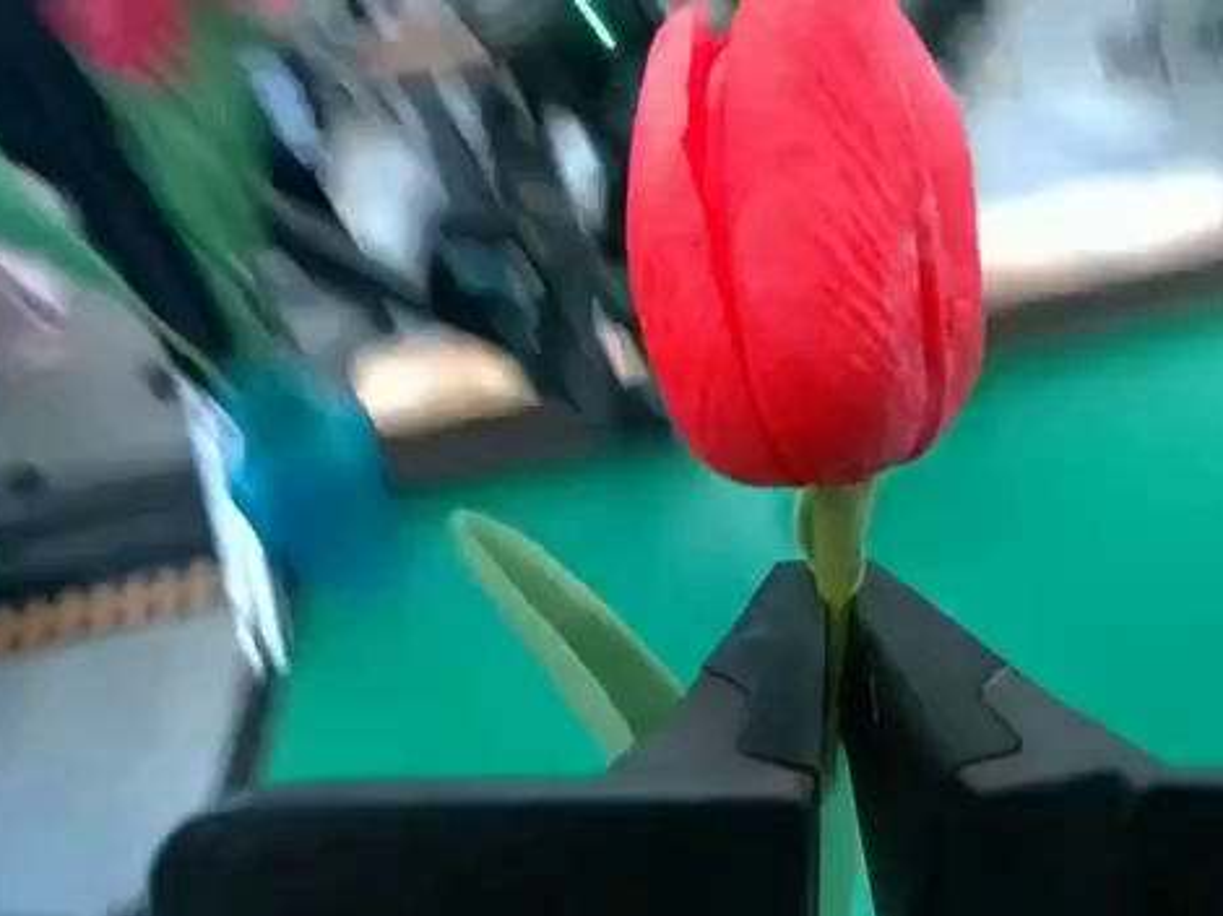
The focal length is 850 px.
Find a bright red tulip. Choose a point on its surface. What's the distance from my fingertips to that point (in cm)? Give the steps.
Where the fingertips would meet: pixel (810, 604), depth ≈ 10.9 cm
Bright red tulip: pixel (794, 248), depth ≈ 7.8 cm
Forward = object depth - fingertip depth = 7.8 - 10.9 = -3.1 cm
Right of the fingertips ≈ -0.4 cm
Down from the fingertips ≈ -3.8 cm
Total distance = √(forward² + right² + down²) = √((-3.1)² + (-0.4)² + (-3.8)²) = 4.9 cm
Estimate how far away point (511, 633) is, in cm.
42.3
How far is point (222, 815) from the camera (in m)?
0.034
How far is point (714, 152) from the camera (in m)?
0.079
